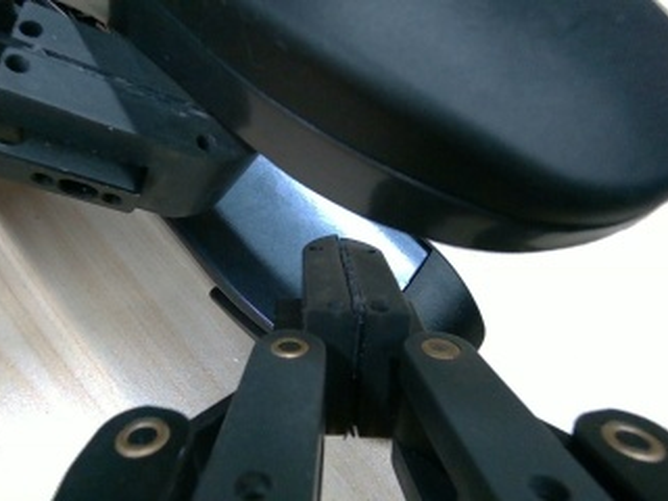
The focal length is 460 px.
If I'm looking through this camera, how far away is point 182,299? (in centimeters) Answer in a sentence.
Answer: Measured from the camera, point 182,299 is 12.6cm away.
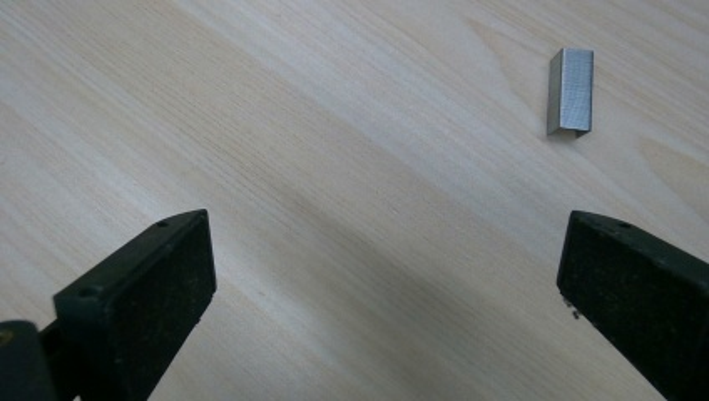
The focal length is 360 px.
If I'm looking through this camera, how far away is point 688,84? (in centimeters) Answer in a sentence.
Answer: Measured from the camera, point 688,84 is 15.0cm away.
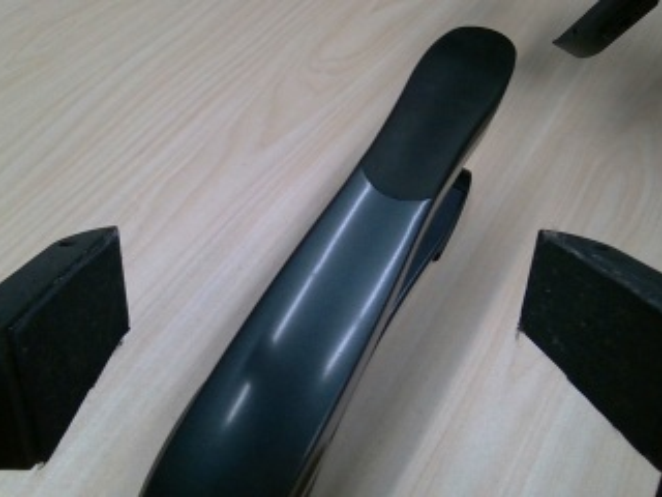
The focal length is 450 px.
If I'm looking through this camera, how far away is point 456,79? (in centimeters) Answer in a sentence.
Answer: Measured from the camera, point 456,79 is 16.5cm away.
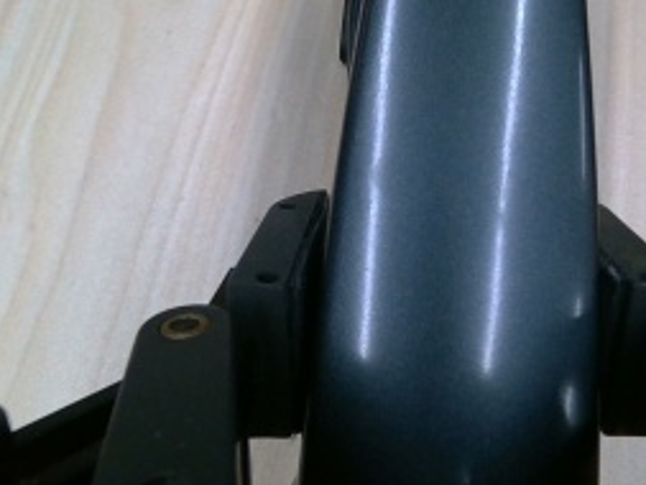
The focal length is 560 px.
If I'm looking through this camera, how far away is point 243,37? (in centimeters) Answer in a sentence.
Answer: Measured from the camera, point 243,37 is 17.4cm away.
